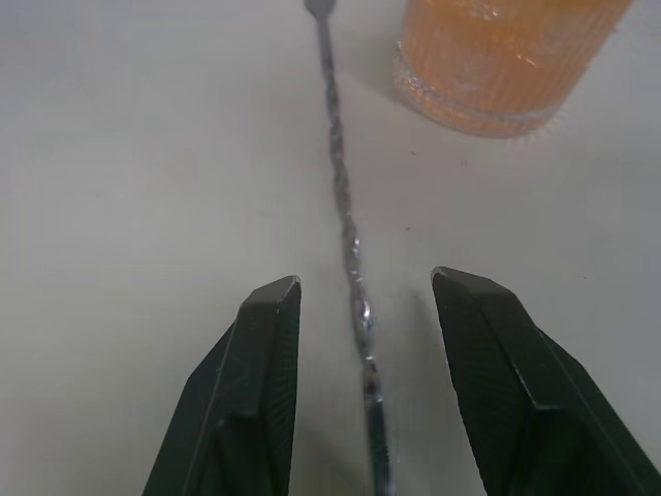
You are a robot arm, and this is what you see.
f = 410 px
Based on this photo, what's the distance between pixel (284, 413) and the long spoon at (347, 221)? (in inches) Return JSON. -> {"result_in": 2.7}
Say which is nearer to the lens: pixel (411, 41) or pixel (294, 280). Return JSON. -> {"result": "pixel (294, 280)"}
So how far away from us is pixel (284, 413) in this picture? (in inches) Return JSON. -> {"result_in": 2.8}
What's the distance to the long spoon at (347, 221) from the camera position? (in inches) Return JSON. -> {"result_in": 5.0}
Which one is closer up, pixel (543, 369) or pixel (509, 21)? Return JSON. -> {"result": "pixel (543, 369)"}
